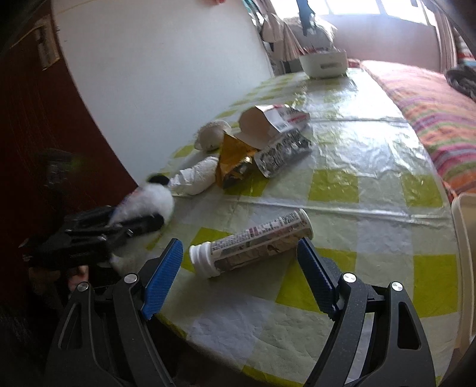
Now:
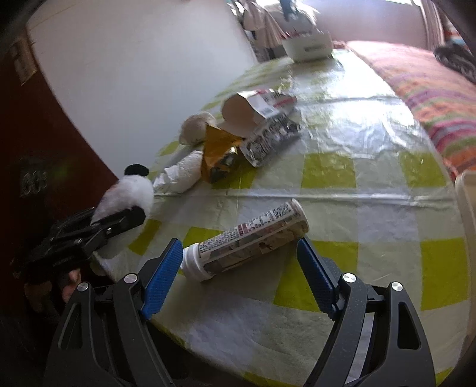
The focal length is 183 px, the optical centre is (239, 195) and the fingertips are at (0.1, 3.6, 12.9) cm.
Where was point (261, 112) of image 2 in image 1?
[276, 127]
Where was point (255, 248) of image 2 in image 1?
[263, 250]
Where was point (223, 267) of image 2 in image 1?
[232, 265]
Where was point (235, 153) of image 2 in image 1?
[249, 162]
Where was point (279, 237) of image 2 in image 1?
[286, 241]
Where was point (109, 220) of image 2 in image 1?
[131, 222]
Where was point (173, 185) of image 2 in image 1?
[187, 187]
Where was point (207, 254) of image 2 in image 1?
[218, 252]
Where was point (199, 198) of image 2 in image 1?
[211, 201]
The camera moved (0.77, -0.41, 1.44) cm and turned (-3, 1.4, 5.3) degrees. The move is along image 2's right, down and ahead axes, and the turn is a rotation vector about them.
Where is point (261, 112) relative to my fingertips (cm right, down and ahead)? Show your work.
Same point in image 1: (276, 127)
Lens distortion: small
Corrected for the turn = (276, 127) rotated by (3, -1.4, -5.3) degrees = (265, 113)
Shift in x = 265 − 261 = 4 px, too small to triangulate
Estimated depth ≈ 22.3 cm
Right of the camera ≈ 2.9 cm
Down from the camera ≈ -10.8 cm
From the fingertips = (right, down, depth) − fingertips = (2.9, -10.8, 22.3) − (0.1, 3.6, 12.9) = (2.8, -14.4, 9.4) cm
If I closed now, would that point be between the fingertips? no
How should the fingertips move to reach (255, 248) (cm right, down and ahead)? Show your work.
Same point in image 1: (263, 250)
Lens distortion: small
Corrected for the turn = (263, 250) rotated by (3, -1.4, -5.3) degrees = (263, 237)
Shift in y = 237 − 248 = -11 px
Pixels from centre = 237 − 195 = 42 px
Depth = (focal length × move down − pixels from centre × move ahead) ÷ shift = (183 × (-0.41) − 42 × 1.44) ÷ (-11) = (-75.03 − 60.48) ÷ (-11) = -135.51 ÷ (-11) = 12.3 cm
Right of the camera = (x − centre x) × depth ÷ focal length = (255 − 239) × 12.3 ÷ 183 = 1.1 cm
Down from the camera = (y − centre y) × depth ÷ focal length = (248 − 195) × 12.3 ÷ 183 = 3.6 cm
From the fingertips = (right, down, depth) − fingertips = (1.1, 3.6, 12.3) − (0.1, 3.6, 12.9) = (1.0, 0.0, -0.6) cm
If I closed now, would that point be between the fingertips? yes
